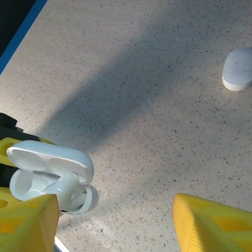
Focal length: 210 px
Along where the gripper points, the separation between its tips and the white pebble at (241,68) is 21.6 centimeters.
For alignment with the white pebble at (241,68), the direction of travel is right.
